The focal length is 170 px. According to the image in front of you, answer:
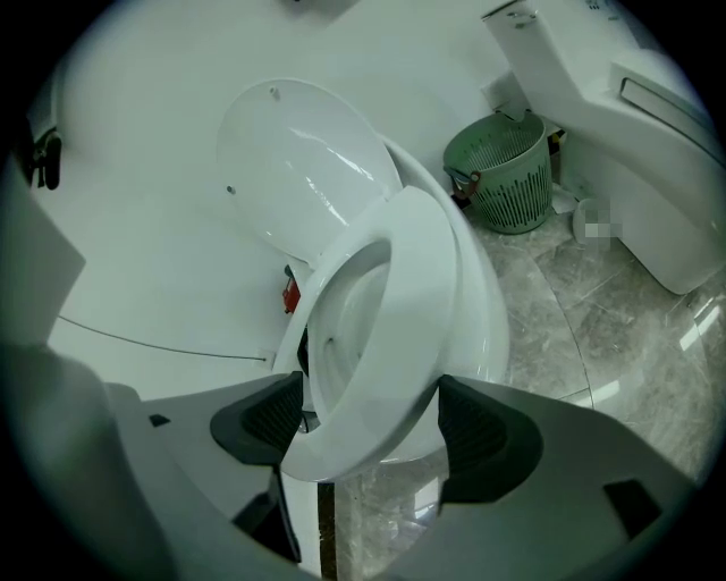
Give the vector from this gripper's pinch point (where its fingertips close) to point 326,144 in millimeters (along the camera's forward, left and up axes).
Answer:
(154, 66, 327)

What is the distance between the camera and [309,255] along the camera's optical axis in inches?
17.58

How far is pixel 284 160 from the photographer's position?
0.947 feet

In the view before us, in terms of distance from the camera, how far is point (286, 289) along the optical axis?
0.716m

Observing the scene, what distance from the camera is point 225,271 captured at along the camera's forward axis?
730 millimetres

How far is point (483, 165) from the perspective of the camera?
52.8 cm

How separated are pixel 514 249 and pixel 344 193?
580 millimetres

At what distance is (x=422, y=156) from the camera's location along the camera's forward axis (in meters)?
0.536

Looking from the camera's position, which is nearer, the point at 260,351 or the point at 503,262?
the point at 503,262

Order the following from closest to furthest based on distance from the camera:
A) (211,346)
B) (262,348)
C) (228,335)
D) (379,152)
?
(379,152), (211,346), (228,335), (262,348)

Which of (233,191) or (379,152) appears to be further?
(233,191)

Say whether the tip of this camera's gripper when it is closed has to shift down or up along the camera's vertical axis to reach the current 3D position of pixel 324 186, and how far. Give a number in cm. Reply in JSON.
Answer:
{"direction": "up", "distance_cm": 27.1}

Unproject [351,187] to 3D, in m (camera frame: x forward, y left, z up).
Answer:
(0.316, 0.029, 0.209)

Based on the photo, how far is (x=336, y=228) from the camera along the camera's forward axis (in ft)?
1.260

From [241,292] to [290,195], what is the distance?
2.150 feet

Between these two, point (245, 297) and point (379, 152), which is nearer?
point (379, 152)

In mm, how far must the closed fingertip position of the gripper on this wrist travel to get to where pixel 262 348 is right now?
811

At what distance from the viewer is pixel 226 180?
31.4cm

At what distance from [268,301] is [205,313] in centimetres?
31.7

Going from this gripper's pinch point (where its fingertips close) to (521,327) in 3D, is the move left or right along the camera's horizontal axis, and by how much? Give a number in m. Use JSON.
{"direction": "right", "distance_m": 0.457}

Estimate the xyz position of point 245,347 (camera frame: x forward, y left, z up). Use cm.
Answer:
(66.6, 54.4, -26.0)

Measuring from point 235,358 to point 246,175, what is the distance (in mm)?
702

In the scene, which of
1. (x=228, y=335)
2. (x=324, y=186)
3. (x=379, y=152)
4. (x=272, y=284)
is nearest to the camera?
(x=379, y=152)

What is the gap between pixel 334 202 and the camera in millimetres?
344

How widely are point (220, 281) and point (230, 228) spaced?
14.07 inches

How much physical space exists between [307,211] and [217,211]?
61.7 cm

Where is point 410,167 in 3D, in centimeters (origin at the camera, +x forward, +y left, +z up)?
(25.3, -7.7, 21.2)
